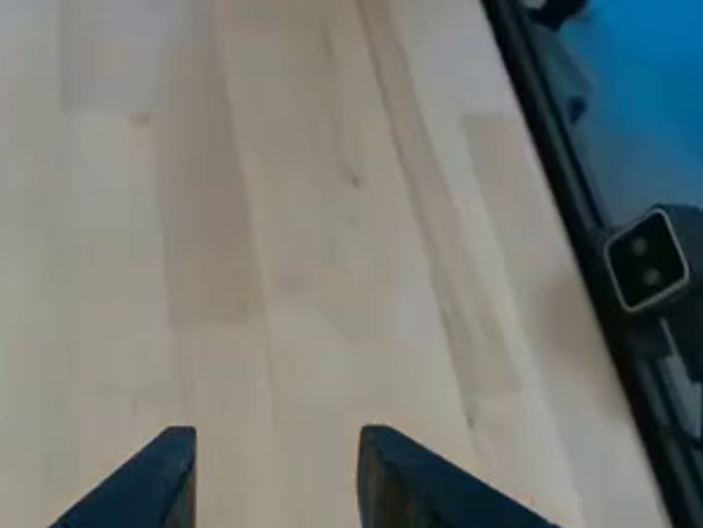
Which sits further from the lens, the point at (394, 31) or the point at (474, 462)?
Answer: I'd go with the point at (394, 31).
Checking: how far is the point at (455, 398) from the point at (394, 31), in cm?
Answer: Approximately 25.1 cm.
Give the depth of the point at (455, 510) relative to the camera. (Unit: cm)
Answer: I'd estimate 7.9 cm.
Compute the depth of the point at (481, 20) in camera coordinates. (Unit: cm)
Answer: Depth: 55.1 cm.
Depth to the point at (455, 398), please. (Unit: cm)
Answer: I'd estimate 38.9 cm.
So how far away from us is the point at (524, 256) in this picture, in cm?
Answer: 45.3 cm, roughly.
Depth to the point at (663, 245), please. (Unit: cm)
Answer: I'd say 42.3 cm.
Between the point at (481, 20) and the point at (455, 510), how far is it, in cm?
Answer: Approximately 51.2 cm.
